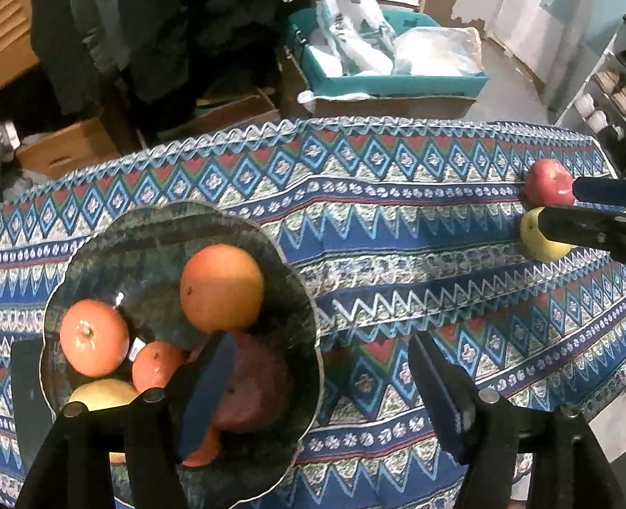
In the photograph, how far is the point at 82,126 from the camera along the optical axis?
0.51 meters

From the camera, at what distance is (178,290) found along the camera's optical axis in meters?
0.25

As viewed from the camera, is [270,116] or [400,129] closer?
[400,129]

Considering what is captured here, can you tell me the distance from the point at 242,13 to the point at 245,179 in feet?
1.19

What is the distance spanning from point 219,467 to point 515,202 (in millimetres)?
416

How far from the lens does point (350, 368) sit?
0.20m

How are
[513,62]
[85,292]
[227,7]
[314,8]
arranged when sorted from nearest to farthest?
[85,292], [227,7], [314,8], [513,62]

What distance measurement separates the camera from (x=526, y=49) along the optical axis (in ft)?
3.59

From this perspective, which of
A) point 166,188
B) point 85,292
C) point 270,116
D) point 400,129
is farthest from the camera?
point 270,116

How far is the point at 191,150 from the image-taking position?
28.8 centimetres

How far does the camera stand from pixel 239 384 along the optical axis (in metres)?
0.16

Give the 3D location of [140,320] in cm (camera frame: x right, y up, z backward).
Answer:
(-15.5, -5.9, -23.7)

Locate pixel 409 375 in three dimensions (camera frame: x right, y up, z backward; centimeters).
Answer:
(7.3, -9.2, -20.9)

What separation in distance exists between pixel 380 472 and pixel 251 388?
0.11 metres

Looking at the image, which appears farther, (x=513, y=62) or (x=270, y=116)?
(x=513, y=62)

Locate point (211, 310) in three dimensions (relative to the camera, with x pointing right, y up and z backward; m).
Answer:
(-0.067, -0.037, -0.191)

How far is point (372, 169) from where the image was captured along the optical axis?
11.49 inches

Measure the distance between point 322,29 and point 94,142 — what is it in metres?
0.59

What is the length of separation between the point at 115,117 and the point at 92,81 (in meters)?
0.24

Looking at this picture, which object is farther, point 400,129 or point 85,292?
point 400,129

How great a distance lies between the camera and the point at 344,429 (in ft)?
0.64

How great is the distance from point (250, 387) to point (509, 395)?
0.23 m

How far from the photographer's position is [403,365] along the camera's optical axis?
0.21 metres
